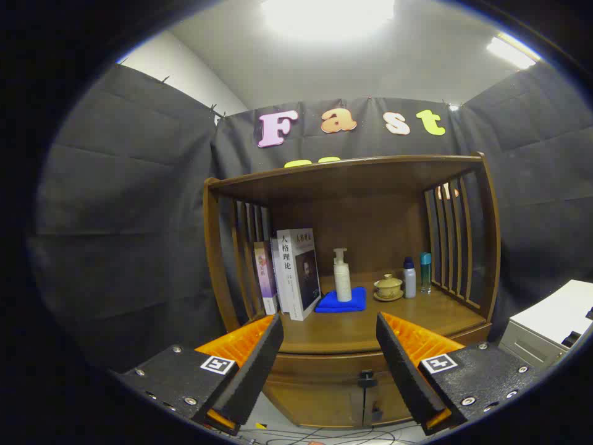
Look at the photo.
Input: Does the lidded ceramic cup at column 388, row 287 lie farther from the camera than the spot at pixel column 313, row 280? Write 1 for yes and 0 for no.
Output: 0
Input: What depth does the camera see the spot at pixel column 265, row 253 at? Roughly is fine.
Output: Roughly 52 cm from the viewpoint.
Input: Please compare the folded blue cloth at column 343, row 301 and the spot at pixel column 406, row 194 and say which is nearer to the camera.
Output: It looks like the folded blue cloth at column 343, row 301 is nearer.
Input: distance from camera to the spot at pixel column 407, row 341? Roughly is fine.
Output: It's 8 cm away.
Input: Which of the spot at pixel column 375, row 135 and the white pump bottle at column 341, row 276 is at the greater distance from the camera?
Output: The spot at pixel column 375, row 135 is further.
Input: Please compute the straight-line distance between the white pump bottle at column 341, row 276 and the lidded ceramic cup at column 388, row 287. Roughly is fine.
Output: About 14 cm.
